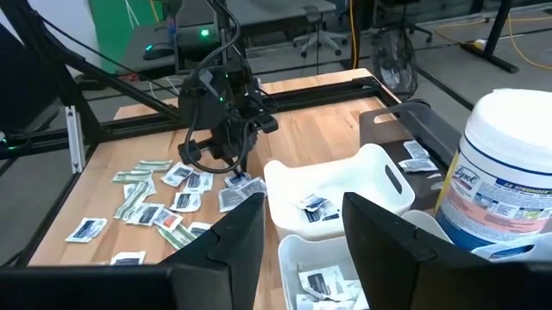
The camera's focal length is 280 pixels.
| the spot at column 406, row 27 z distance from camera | 3.343 m |
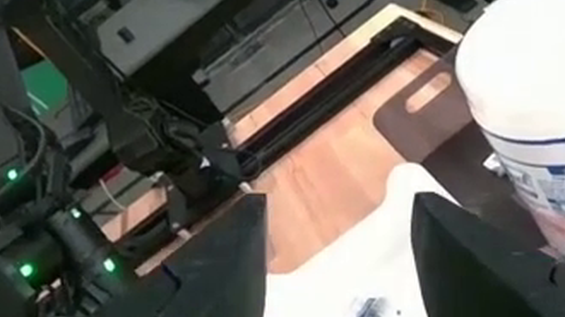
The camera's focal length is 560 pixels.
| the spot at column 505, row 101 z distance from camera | 0.271 m |
